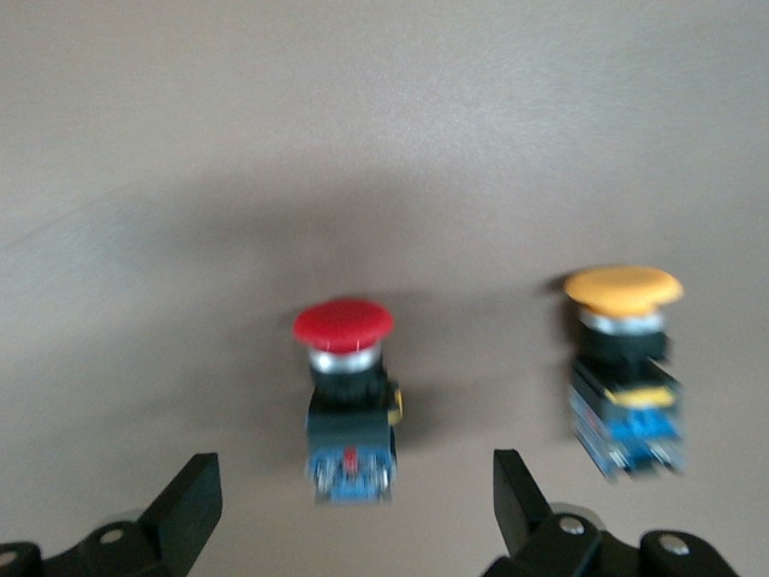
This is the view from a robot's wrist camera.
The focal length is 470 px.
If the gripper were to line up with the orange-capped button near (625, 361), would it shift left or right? right
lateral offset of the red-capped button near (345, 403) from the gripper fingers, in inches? left 0.2
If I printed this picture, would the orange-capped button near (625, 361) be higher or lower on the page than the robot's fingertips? higher
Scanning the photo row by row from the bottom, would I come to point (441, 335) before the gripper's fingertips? no
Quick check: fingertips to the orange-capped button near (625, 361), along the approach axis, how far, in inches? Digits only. 0.6
